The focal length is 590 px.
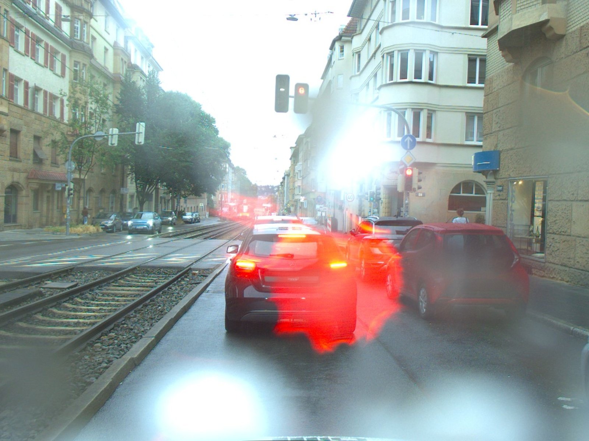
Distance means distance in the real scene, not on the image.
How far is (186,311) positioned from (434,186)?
27045 millimetres

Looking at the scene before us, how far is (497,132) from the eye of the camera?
18345 mm

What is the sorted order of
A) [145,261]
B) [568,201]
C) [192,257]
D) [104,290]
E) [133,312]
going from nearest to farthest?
[133,312] < [104,290] < [568,201] < [145,261] < [192,257]

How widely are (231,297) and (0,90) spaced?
31963mm

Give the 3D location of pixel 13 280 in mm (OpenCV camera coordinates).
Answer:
(-6572, 1331, 13825)

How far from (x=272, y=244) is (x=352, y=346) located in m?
1.58

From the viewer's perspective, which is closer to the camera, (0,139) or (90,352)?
(90,352)

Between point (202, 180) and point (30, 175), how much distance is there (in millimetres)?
38380

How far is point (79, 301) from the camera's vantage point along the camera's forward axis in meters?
11.1

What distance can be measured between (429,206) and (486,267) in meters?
26.1

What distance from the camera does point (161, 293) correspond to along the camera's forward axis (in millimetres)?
11795

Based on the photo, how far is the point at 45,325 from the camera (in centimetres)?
885

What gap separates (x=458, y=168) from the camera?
34.7 m

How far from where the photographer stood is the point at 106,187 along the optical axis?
58.0m

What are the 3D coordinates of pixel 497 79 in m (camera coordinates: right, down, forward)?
(6.34, -4.21, 18.61)

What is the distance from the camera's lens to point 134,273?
1615cm

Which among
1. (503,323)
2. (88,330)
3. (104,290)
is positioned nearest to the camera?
(88,330)

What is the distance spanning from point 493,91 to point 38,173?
104 feet

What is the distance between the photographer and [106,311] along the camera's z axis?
10152 millimetres

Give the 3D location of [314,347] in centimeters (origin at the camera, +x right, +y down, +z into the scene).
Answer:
(26, 153, 747)

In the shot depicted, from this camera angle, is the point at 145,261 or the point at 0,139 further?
the point at 0,139

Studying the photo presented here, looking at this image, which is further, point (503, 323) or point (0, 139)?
point (0, 139)

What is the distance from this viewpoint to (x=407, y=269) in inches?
413
